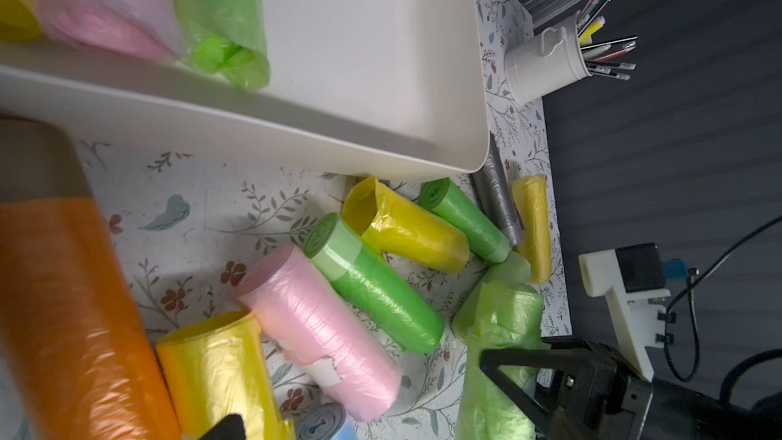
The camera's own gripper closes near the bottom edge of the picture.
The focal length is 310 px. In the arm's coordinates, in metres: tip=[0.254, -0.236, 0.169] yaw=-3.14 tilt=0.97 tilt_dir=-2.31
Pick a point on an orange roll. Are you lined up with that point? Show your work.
Orange roll: pixel (63, 321)
Where the gripper would land if it went straight down: (260, 380)
Offset right in the picture ≈ -0.078 m
Offset up in the picture ≈ 0.031 m
Picture right, in the arm's axes = (cos(yaw), sin(yaw)) = (cos(-3.14), sin(-3.14)) = (-1.000, -0.002)
Picture up, in the arm's axes = (-sin(yaw), cos(yaw)) = (0.002, -1.000)
Move = offset right × picture right + offset up × picture up = -0.078 × (-1.000, -0.002) + 0.031 × (0.002, -1.000) = (0.078, -0.031) m
Goal = tip + move = (0.254, -0.236) + (0.078, -0.031) = (0.332, -0.267) m
Distance to move = √(0.078² + (-0.031)²) = 0.084 m
Lined up (within 0.02 m)? 0.084 ≥ 0.02, so no
